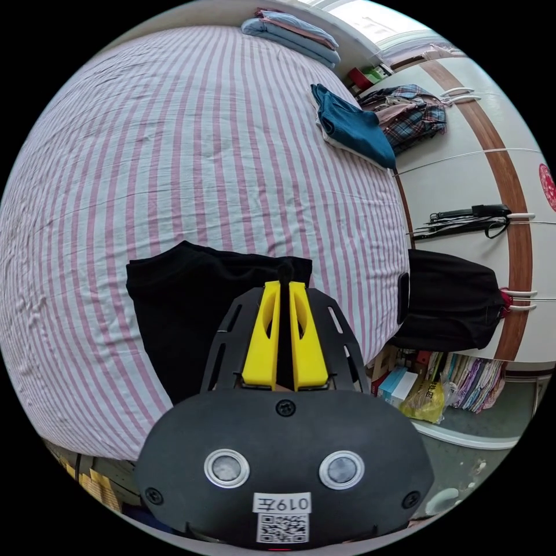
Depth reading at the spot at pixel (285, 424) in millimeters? 43
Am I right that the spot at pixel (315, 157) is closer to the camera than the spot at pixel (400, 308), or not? yes
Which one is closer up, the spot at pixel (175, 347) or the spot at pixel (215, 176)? spot at pixel (175, 347)
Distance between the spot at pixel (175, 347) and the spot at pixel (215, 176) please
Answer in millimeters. 329
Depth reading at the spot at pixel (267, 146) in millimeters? 322
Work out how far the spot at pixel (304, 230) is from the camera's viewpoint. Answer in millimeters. 371
